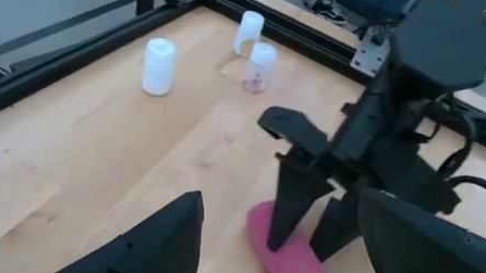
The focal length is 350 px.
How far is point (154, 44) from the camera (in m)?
0.394
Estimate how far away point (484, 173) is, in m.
0.494
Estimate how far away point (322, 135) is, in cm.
26.5
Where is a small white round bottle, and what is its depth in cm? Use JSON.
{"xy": [252, 17], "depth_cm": 50.7}
